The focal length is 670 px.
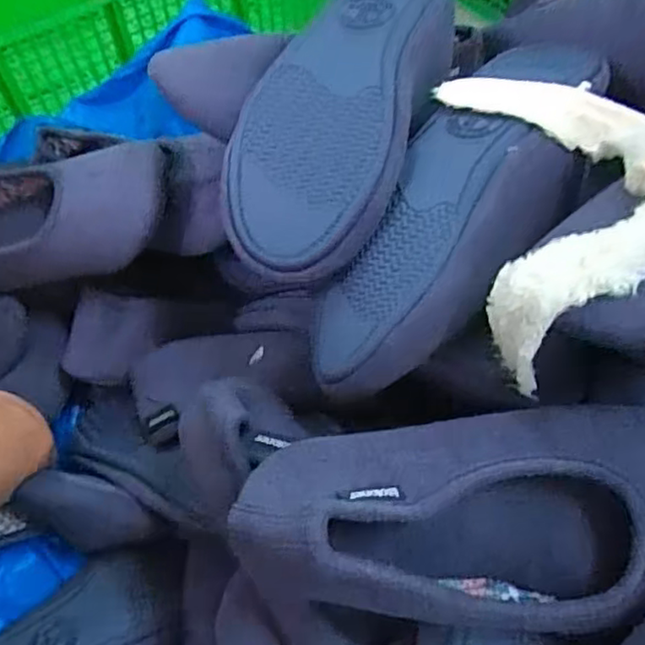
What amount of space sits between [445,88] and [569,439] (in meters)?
0.21

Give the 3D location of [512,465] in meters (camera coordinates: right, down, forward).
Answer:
(0.085, 0.064, 0.298)

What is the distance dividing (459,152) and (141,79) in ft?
1.79

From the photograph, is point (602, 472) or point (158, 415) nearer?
point (602, 472)

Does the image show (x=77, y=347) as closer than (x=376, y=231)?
No

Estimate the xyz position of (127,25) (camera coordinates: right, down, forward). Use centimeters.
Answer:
(-22.8, -34.8, 78.5)

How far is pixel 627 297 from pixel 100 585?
432mm

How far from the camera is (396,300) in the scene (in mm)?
338

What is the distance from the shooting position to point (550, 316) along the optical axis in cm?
28.7

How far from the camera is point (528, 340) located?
299mm

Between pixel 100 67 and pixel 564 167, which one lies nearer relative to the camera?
pixel 564 167

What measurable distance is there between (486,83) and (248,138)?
0.14 m

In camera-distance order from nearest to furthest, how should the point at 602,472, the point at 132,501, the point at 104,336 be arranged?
the point at 602,472
the point at 132,501
the point at 104,336

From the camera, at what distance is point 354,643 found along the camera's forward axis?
0.34m

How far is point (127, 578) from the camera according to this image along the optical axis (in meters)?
0.51

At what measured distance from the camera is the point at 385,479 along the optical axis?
29.3cm

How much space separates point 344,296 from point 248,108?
4.89 inches

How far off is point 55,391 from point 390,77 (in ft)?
1.26

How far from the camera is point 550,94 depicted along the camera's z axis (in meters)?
0.36

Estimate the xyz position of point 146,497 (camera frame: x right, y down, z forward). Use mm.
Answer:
(-124, 123, 470)

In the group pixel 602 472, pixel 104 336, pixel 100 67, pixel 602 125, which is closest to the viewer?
pixel 602 472

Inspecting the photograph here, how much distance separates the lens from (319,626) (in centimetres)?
34.7

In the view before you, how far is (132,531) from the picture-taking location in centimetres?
48.2
